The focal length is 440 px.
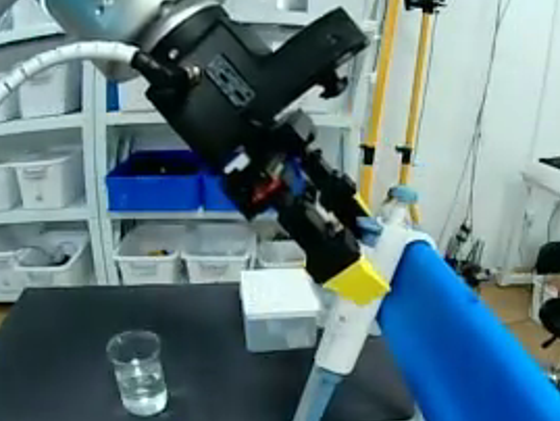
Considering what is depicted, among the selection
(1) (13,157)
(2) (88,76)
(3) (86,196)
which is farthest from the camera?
(1) (13,157)

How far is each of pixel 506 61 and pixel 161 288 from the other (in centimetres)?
244.2

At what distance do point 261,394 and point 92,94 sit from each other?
162.0 centimetres

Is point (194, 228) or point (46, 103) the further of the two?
point (194, 228)

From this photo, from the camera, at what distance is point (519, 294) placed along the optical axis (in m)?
2.39

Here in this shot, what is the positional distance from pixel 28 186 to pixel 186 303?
5.039 feet

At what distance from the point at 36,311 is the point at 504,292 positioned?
2535 mm

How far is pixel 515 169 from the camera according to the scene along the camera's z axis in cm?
254.0

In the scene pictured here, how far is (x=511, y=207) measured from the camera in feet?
8.59

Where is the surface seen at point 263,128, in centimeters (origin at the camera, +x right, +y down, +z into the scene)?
(-1.0, -4.5, 23.8)

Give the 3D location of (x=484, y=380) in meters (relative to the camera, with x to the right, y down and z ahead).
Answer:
(0.091, 0.075, 0.172)

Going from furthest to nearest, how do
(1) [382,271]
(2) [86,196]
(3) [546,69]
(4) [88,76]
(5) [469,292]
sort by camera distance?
(3) [546,69]
(2) [86,196]
(4) [88,76]
(1) [382,271]
(5) [469,292]

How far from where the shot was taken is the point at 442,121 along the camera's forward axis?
2.40 meters

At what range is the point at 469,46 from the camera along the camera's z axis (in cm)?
227.2

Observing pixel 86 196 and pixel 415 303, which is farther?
pixel 86 196

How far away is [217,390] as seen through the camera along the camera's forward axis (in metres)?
0.52

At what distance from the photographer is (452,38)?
7.401 ft

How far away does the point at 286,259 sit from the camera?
2154 millimetres

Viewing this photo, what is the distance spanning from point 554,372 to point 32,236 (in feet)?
8.79

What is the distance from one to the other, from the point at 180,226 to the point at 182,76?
2089 mm

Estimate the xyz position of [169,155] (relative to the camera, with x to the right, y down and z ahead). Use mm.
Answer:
(-593, -305, 2298)

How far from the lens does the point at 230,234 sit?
220.2 cm

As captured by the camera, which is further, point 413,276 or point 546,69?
point 546,69
